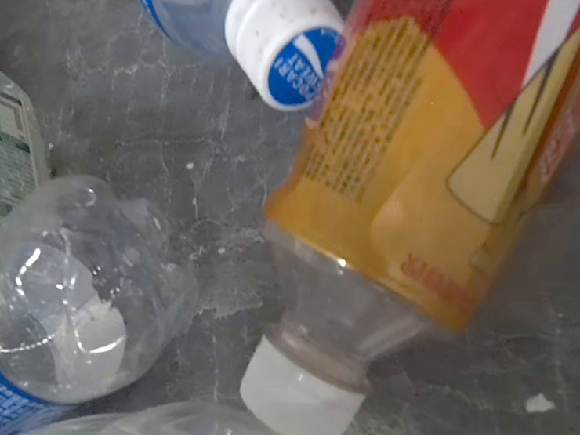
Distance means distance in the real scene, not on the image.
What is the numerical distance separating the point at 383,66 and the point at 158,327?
0.11 meters

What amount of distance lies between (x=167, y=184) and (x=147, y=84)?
4.5 centimetres

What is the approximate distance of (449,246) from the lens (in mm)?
106

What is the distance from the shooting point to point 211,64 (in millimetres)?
221

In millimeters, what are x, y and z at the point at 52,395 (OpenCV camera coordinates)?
(-73, 53, 164)

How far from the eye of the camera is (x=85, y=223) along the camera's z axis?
0.537ft

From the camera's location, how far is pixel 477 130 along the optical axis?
0.10m

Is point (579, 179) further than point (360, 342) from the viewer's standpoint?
Yes

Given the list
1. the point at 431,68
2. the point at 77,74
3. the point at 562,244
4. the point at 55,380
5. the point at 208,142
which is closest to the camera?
the point at 431,68

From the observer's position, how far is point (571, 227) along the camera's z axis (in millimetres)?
138

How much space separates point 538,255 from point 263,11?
9.7 centimetres

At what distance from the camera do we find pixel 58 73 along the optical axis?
0.891 feet

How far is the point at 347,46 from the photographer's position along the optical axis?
0.12m

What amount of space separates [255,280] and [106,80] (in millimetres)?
122

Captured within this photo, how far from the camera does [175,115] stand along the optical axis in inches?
8.88

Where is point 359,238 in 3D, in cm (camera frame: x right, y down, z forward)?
(1.4, 0.5, 10.8)

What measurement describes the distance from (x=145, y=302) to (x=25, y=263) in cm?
3.5

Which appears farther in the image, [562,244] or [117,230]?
[117,230]

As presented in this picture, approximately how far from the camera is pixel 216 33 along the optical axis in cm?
17.6

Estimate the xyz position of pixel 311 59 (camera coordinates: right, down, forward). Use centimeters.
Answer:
(0.6, -4.0, 15.4)

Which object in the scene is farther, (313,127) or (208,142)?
(208,142)

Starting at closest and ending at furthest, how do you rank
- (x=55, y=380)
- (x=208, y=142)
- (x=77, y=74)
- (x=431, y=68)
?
(x=431, y=68) → (x=55, y=380) → (x=208, y=142) → (x=77, y=74)

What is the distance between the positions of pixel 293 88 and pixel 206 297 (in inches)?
3.13
